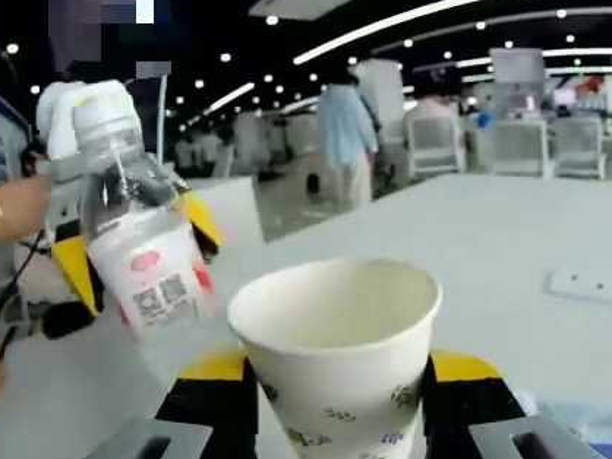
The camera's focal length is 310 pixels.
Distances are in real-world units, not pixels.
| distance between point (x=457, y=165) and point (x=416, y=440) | 2.659 m |
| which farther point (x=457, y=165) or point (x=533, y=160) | Point (x=457, y=165) |
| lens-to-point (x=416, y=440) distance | 0.141 m |
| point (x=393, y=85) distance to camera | 4.506 m |
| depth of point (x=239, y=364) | 0.093 m |
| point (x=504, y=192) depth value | 0.604 m |
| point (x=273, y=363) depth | 0.078 m |
